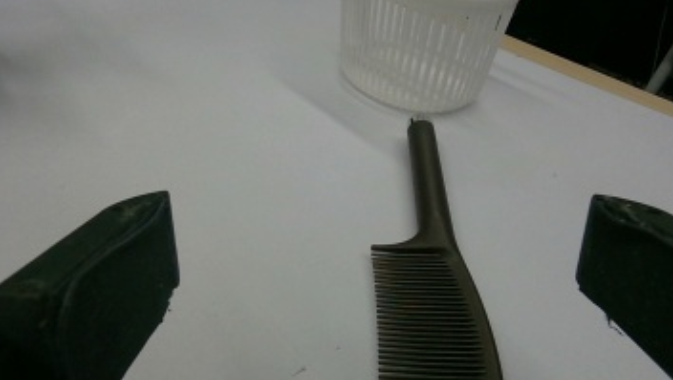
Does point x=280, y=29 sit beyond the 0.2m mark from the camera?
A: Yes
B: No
A
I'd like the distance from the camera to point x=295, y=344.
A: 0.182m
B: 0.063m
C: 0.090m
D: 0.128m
A
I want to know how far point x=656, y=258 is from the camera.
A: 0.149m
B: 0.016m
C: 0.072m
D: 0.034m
C
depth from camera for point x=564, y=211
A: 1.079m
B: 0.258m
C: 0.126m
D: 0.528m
B
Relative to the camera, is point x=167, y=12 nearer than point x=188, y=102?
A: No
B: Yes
A
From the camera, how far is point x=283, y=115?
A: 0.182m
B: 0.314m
B
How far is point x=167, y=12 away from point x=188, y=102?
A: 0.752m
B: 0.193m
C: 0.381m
B
